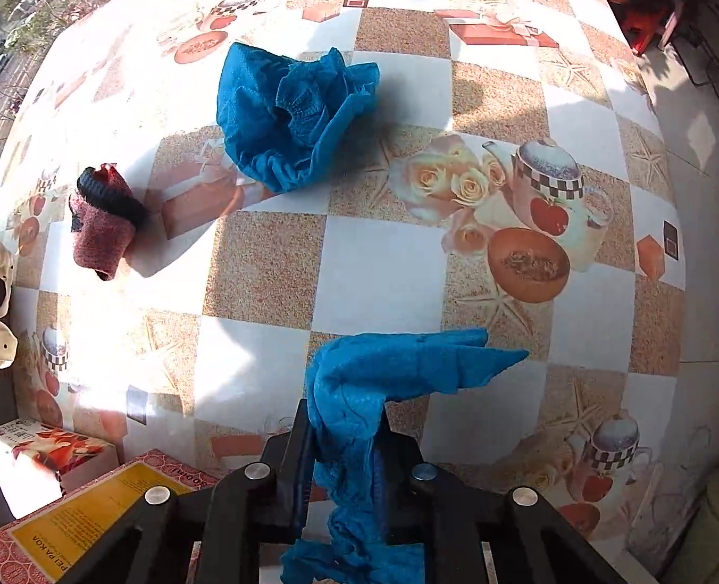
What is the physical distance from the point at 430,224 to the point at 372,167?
0.148ft

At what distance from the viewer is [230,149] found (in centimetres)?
14.7

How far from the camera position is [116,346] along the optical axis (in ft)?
0.576

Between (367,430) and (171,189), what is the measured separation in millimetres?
191

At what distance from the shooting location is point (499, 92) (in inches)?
6.77

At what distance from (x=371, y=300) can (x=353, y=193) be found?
0.193ft

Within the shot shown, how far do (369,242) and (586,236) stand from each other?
132 millimetres

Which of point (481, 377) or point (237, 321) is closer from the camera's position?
point (481, 377)

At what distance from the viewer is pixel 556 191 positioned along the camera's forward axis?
0.165 m

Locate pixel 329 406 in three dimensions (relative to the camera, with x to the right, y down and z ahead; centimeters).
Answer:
(-0.8, 3.1, 8.7)

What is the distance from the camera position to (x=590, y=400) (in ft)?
0.499

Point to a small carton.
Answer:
(51, 450)

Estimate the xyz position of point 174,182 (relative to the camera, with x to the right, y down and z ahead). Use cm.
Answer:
(-12.0, -7.5, 18.3)

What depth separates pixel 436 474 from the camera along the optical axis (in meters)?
0.074

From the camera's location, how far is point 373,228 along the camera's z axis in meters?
0.171

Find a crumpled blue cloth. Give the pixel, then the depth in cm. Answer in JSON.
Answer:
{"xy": [381, 376], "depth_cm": 8.5}

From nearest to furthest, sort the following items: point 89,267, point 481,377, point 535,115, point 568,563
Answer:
point 568,563
point 481,377
point 89,267
point 535,115

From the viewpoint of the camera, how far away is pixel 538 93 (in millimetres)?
170

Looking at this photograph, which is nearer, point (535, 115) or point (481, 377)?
point (481, 377)

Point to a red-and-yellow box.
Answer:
(89,519)
